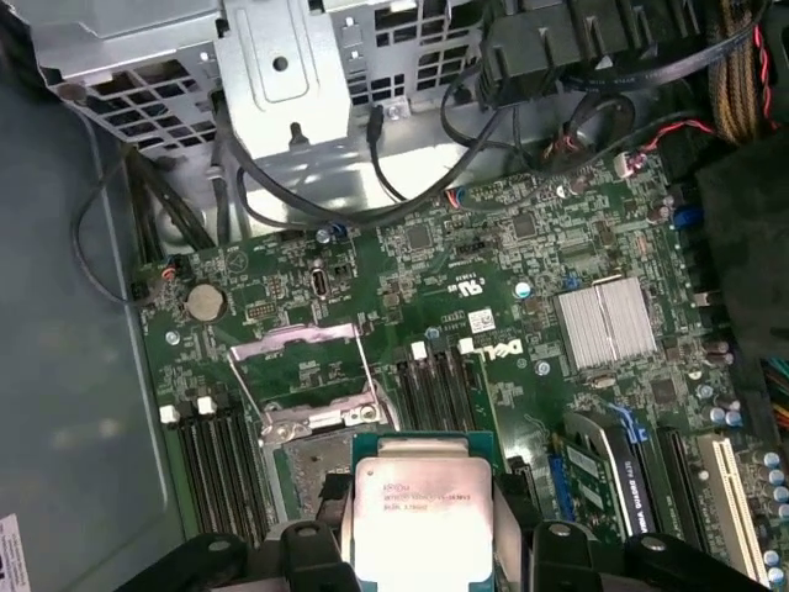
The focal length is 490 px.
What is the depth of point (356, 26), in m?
0.21
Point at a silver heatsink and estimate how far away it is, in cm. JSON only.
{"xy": [604, 317], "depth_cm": 25.9}
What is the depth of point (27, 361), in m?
0.19
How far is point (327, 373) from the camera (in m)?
0.27
